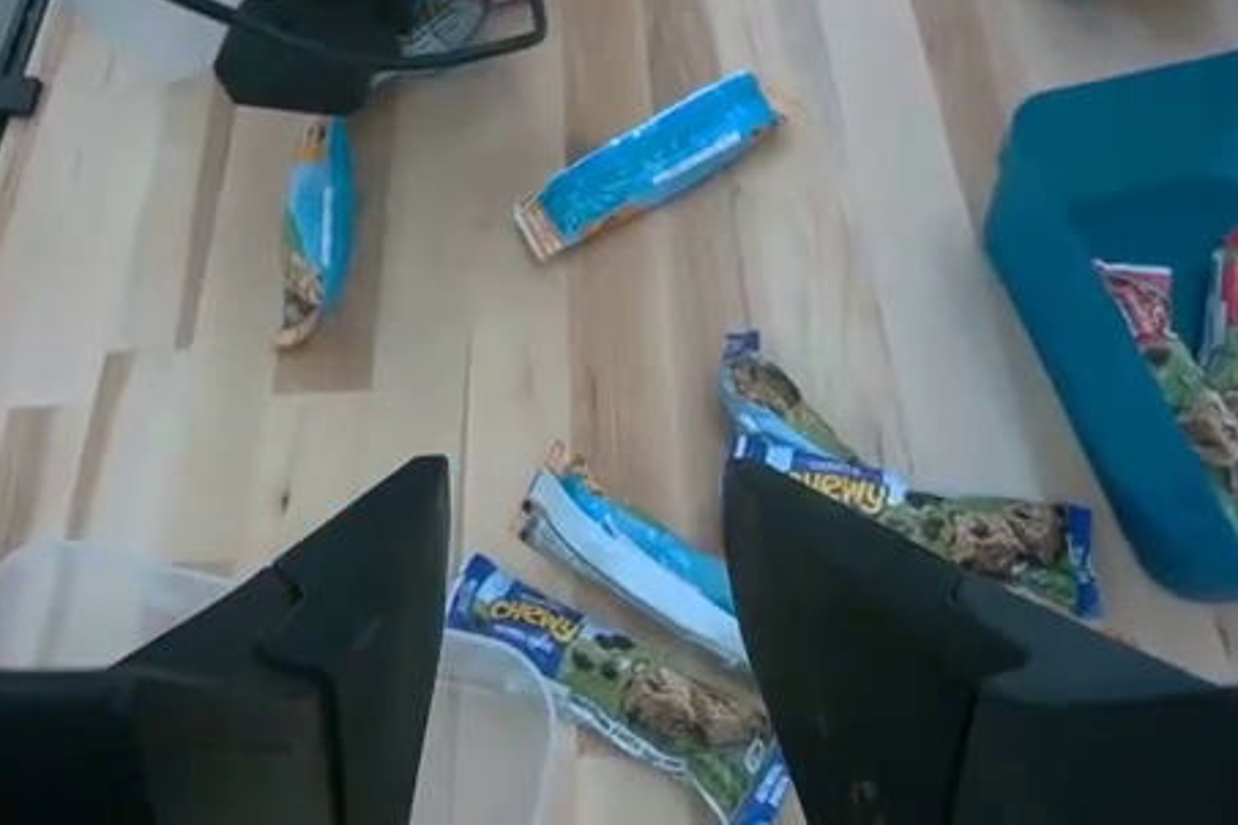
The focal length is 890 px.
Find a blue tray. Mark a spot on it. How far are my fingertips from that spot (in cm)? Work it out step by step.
Where the fingertips would meet: at (589, 491), depth ≈ 10.9 cm
Blue tray: at (1171, 154), depth ≈ 35.8 cm
Forward = object depth − fingertip depth = 35.8 − 10.9 = 24.9 cm
Right of the fingertips ≈ 26.1 cm
Down from the fingertips ≈ -9.4 cm
Distance = √(forward² + right² + down²) = √(24.9² + 26.1² + (-9.4)²) = 37.3 cm
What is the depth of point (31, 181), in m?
0.484
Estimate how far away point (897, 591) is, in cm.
7.0
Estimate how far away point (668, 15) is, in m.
0.465
